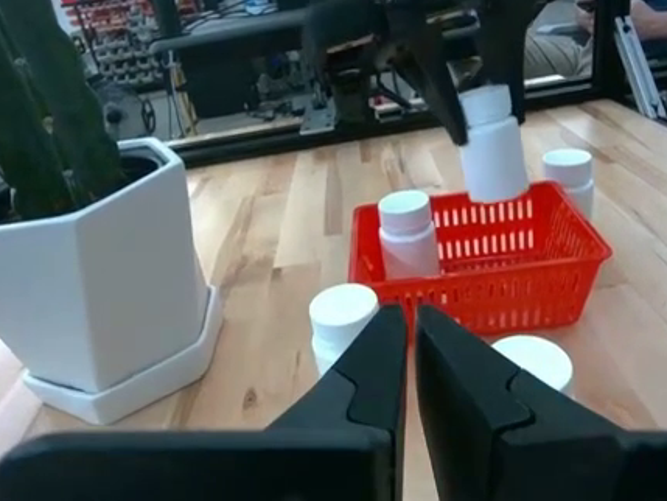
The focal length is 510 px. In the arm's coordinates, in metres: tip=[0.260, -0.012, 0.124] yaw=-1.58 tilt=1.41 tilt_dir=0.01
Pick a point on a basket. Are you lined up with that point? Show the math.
Basket: at (484, 302)
Where the gripper would land if lowered straight down: below the image
Gap right in the image ≈ 0.047 m
Gap up in the image ≈ 0.170 m
Image right, in the arm's axes = (cos(yaw), sin(yaw)) = (cos(-1.58), sin(-1.58)) = (-0.009, -1.000)
Image up, in the arm's axes = (-sin(yaw), cos(yaw)) = (1.000, -0.009)
Move = gap right × image right + gap up × image up = 0.047 × (-0.009, -1.000) + 0.170 × (1.000, -0.009) = (0.170, -0.049) m
Target = tip + move = (0.260, -0.012) + (0.170, -0.049) = (0.430, -0.061) m
Distance to move = √(0.170² + (-0.049)²) = 0.177 m
Lined up (within 0.02 m)? 0.177 ≥ 0.02, so no
